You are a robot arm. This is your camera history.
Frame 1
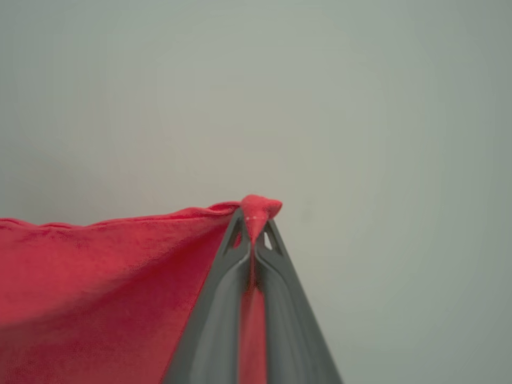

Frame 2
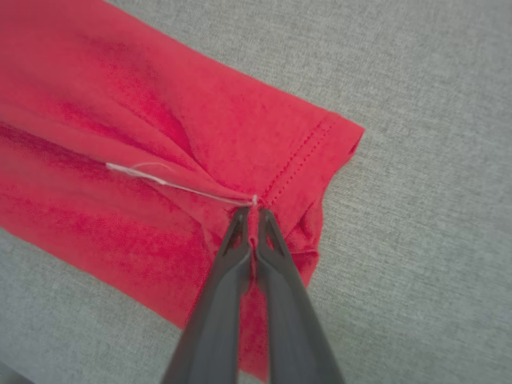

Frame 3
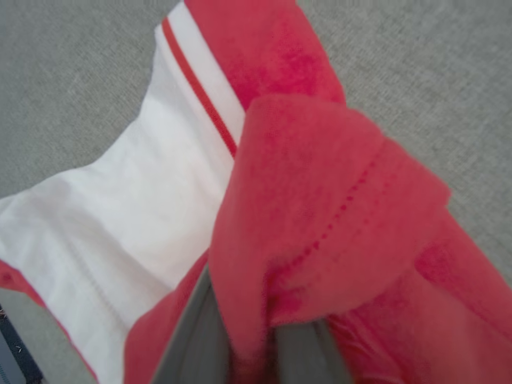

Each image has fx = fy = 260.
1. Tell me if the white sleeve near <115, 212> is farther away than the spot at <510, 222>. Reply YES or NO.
YES
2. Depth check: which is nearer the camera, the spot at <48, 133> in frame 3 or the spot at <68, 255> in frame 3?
spot at <68, 255> in frame 3
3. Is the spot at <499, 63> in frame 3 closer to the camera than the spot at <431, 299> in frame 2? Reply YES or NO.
YES
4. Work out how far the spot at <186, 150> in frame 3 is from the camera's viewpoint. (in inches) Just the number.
4.4
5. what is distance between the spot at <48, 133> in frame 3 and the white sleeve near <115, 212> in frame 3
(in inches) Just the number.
2.7
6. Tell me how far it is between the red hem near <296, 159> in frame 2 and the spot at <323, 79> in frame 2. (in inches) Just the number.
1.9
